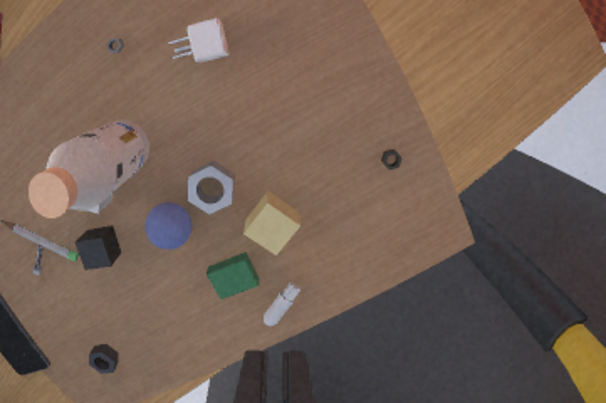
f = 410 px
Along its own axes, the gripper should go toward the bottle by 12.3 cm to the left and 4.7 cm up.
Measured sideways from the fingers, the position of the plug at (203, 41) is 5.8 cm to the left.
The remaining forward travel before the fingers are even with the plug at (203, 41) is 20.7 cm.
In the left-right direction, the plug at (281, 304) is displaced from the claw by 0.4 cm to the right.
